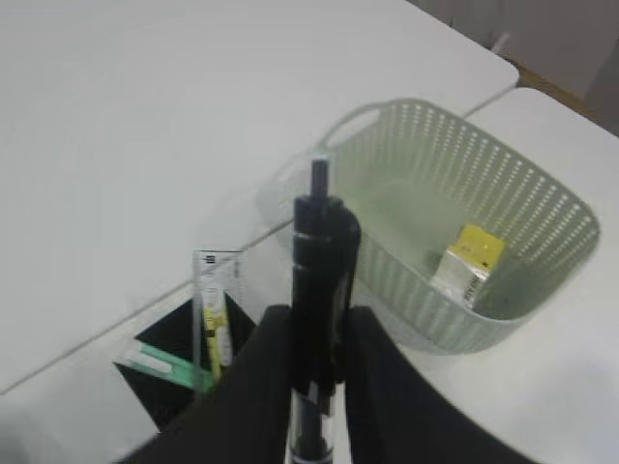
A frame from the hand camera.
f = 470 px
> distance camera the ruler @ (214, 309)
29.6 centimeters
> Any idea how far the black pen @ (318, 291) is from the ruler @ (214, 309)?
20.2 centimeters
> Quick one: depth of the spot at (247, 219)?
46.4 centimeters
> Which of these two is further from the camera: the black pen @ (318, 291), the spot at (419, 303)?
The spot at (419, 303)
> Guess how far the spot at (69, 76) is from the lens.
59.2 centimeters
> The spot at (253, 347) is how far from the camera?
9.5 centimeters
